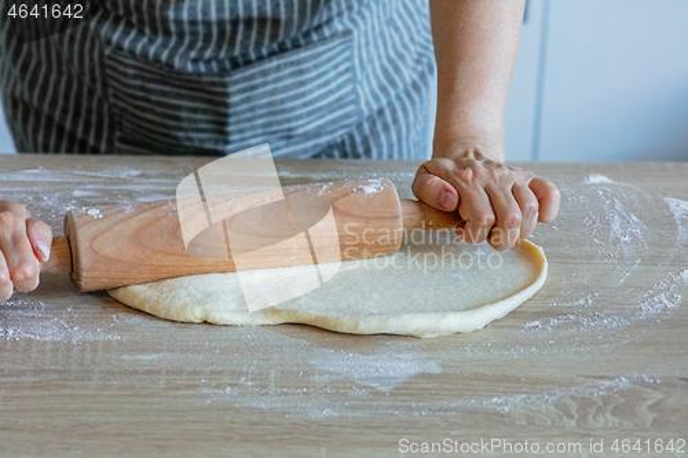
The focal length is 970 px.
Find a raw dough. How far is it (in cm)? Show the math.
Pixel: (369, 295)
Edge pixels: (117, 299), (542, 282)
Apparent span = √((542 − 117)² + (299 − 282)²) = 425 px
Actual span ≈ 29.2 cm
Distance from the camera = focal length × actual span ÷ apparent span = 970 × 29.2 ÷ 425 = 66.6 cm
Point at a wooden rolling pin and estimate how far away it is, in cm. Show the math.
Pixel: (256, 229)
Edge pixels: (41, 266), (454, 212)
Apparent span = √((454 − 41)² + (266 − 212)²) = 417 px
Actual span ≈ 28.9 cm
Distance from the camera = focal length × actual span ÷ apparent span = 970 × 28.9 ÷ 417 = 67.2 cm
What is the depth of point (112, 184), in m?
0.832
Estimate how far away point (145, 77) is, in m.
0.847
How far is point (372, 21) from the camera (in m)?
0.883
